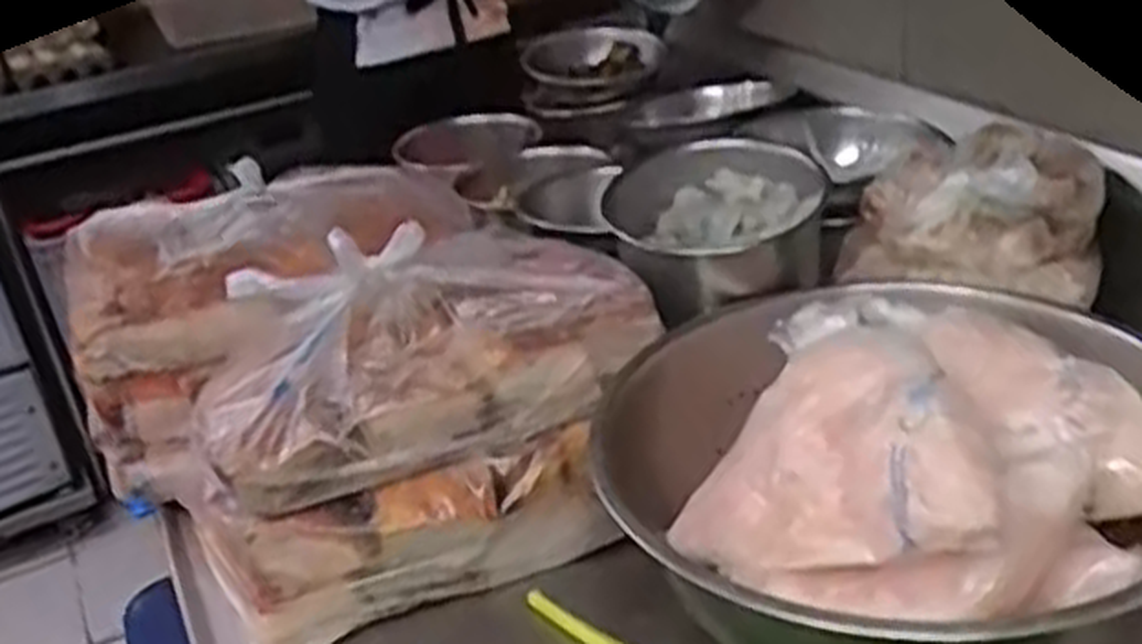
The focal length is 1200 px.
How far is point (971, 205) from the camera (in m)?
0.808
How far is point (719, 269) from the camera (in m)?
0.819
